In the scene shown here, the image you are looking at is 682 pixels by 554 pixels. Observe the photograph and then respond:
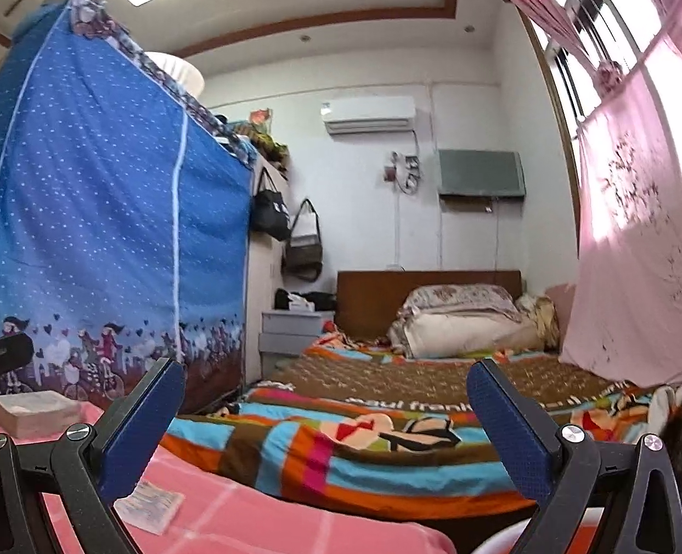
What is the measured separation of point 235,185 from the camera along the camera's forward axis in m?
1.751

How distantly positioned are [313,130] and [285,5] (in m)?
1.259

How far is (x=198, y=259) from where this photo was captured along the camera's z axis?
138.9 centimetres

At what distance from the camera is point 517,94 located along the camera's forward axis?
2154mm

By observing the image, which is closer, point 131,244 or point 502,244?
point 131,244

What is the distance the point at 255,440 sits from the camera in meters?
0.542

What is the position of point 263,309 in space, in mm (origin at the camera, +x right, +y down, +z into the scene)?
(-525, 221, 2257)

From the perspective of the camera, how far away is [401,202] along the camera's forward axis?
8.541ft

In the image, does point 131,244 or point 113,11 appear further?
point 113,11

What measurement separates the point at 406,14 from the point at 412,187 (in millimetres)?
1614

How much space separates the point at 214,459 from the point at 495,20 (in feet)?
11.412

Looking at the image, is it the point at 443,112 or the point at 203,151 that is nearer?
the point at 203,151

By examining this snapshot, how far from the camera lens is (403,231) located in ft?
8.486

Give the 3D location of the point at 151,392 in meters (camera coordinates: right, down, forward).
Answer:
(-0.056, 0.036, 0.086)

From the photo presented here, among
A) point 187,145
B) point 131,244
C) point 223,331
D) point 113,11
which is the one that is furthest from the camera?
point 113,11

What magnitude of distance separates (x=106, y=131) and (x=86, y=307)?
0.565m

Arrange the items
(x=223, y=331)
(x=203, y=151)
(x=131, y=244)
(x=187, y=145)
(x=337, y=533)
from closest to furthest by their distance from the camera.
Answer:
(x=337, y=533) < (x=131, y=244) < (x=187, y=145) < (x=203, y=151) < (x=223, y=331)

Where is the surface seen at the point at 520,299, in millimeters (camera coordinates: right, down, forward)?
(1251, 164, 2108)

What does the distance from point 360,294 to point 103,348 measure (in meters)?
1.853

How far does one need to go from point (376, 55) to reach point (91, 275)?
121.30 inches

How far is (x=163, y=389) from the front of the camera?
0.093 metres

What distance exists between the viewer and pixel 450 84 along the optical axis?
258.6 cm

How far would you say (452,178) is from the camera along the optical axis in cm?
244.9
